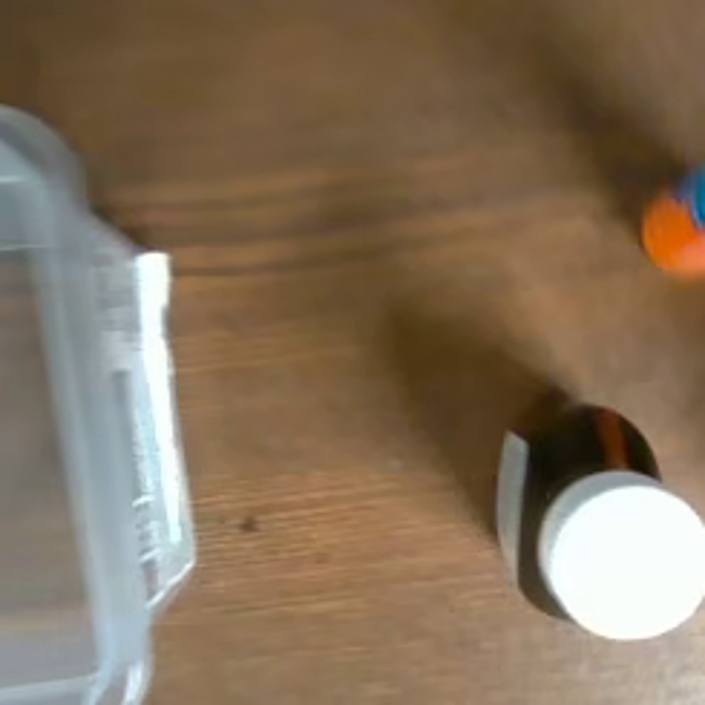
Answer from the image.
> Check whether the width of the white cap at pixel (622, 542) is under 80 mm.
yes
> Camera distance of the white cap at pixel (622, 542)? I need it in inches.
6.7 in
